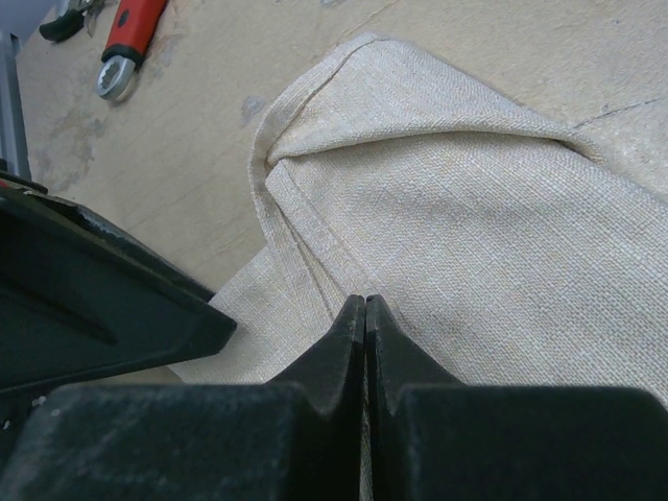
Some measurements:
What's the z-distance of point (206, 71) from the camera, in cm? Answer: Looks like 26.9 cm.
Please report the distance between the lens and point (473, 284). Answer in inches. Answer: Depth: 5.4 in.
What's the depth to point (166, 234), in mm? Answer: Somewhere near 243 mm.
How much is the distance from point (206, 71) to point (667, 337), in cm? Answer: I'd say 25.8 cm.
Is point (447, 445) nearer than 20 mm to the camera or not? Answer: No
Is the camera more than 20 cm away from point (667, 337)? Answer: No
